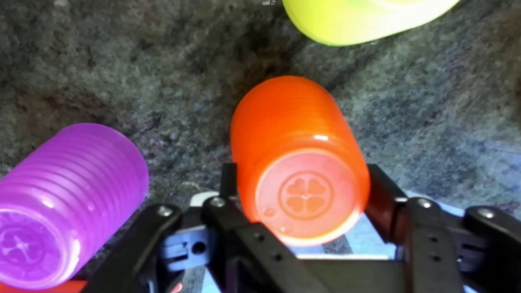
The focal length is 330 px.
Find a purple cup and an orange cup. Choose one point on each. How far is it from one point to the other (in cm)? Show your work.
Purple cup: pixel (71, 183), depth ≈ 16.9 cm
Orange cup: pixel (279, 114), depth ≈ 16.3 cm
Offset in the image plane ≈ 11.0 cm
Depth offset = 16.9 - 16.3 = 0.6 cm
Total distance = √(offset in the image plane² + depth offset²) = √(11.0² + 0.6²) = 11.0 cm
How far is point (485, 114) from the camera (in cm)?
21.4
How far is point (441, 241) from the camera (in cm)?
9.5
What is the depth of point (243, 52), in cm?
20.5
